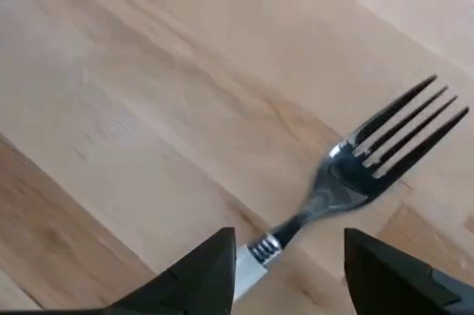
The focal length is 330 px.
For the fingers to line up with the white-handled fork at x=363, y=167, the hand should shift 1.1 inches right.
